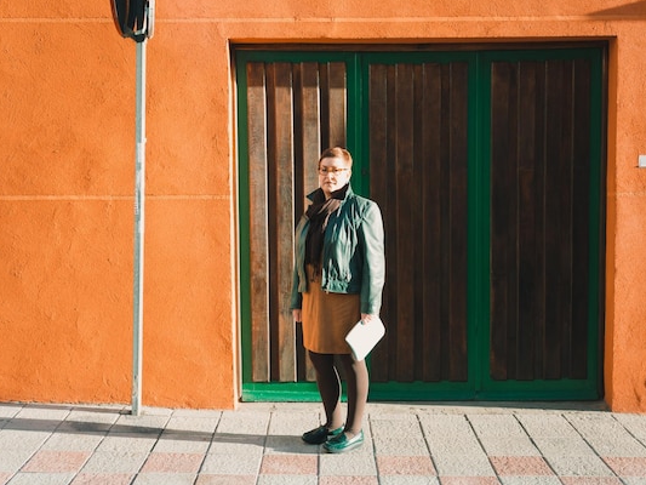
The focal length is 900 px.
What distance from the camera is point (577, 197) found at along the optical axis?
21.0 feet

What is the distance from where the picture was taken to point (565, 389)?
6.48 metres

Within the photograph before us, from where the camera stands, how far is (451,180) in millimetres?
6403

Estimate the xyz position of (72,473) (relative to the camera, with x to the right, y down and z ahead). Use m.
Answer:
(-1.38, 1.27, 4.97)

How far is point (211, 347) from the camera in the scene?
6265 millimetres

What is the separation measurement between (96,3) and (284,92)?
1401 mm

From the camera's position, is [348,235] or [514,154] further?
[514,154]

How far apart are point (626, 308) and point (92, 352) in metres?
3.68

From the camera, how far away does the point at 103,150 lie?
6.19 meters

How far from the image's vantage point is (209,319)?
6246 mm

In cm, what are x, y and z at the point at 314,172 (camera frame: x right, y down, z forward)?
(-6, -49, 641)

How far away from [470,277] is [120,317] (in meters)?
2.47

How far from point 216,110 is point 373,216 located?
1.58 meters

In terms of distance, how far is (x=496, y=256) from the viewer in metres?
6.42

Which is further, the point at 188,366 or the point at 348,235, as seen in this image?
the point at 188,366

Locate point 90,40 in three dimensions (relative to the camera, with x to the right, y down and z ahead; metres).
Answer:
(-1.58, -1.37, 6.15)

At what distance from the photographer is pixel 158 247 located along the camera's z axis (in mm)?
6219

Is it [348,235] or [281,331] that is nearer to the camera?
[348,235]

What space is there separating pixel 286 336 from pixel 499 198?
181 cm

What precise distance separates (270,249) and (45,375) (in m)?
1.80

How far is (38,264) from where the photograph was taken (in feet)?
20.5
